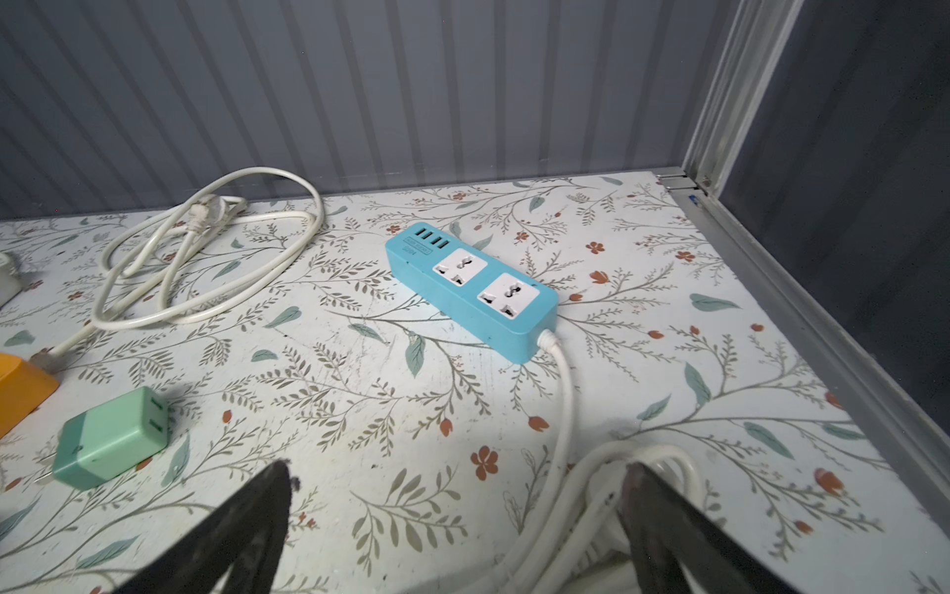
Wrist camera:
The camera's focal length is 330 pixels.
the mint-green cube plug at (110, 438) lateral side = left
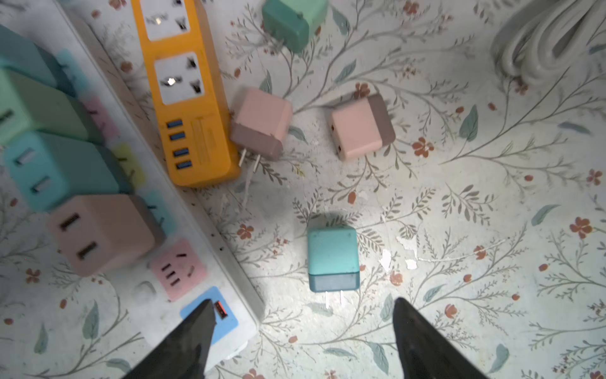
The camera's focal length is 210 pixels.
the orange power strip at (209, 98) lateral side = left
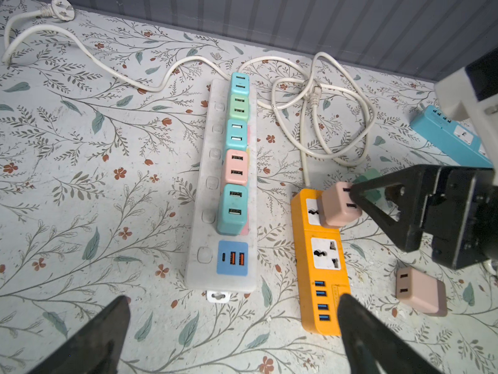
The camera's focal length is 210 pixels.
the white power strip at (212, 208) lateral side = left
